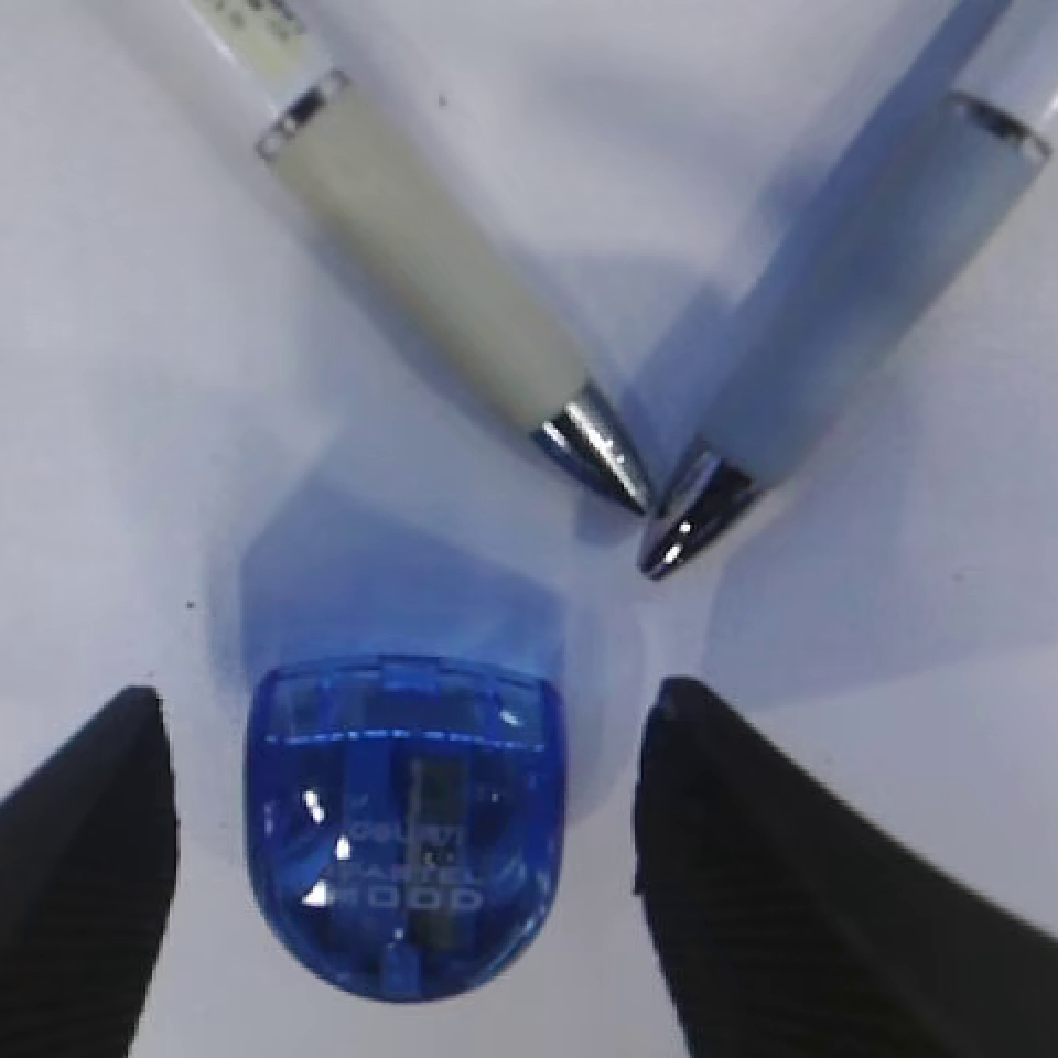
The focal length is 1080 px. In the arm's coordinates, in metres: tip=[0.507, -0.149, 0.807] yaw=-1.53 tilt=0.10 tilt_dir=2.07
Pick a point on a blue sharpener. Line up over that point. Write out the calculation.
Blue sharpener: at (400, 827)
Going straight down, the gripper lands at: (397, 713)
Gap right in the image ≈ 0.001 m
Gap up in the image ≈ -0.011 m
Image right, in the arm's axes = (cos(yaw), sin(yaw)) = (cos(-1.53), sin(-1.53)) = (0.041, -0.999)
Image up, in the arm's axes = (-sin(yaw), cos(yaw)) = (0.999, 0.041)
Move = gap right × image right + gap up × image up = 0.001 × (0.041, -0.999) + (-0.011) × (0.999, 0.041) = (-0.011, -0.001) m
Goal = tip + move = (0.507, -0.149) + (-0.011, -0.001) = (0.496, -0.150) m
Distance to move = √((-0.011)² + (-0.001)²) = 0.011 m
Already lined up (within 0.02 m)? 0.011 < 0.02, so yes
